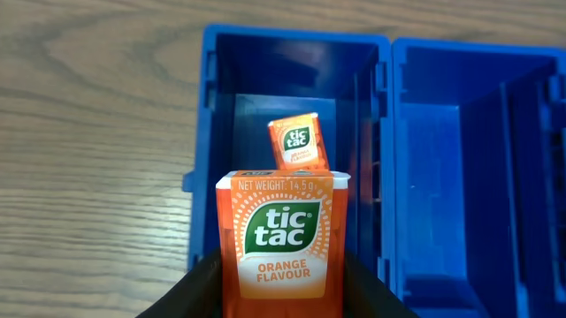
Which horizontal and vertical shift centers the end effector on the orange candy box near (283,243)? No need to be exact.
Right by 2 mm, then up by 21 mm.

